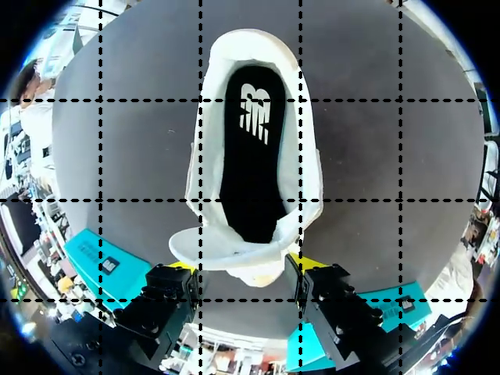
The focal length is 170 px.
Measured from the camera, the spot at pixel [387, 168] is 17.3 cm away.
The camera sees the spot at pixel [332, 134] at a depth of 17.5 cm.
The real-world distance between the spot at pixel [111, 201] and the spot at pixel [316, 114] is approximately 42.7 cm.
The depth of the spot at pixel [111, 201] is 28.2 cm.
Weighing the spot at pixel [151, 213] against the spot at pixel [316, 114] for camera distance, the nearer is the spot at pixel [316, 114].
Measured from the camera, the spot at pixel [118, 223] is 30.3 cm away.
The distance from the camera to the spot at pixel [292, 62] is 7.7 cm.
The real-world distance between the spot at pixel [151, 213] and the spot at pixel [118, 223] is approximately 14.4 cm.
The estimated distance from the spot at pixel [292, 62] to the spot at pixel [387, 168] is 20.3 cm.
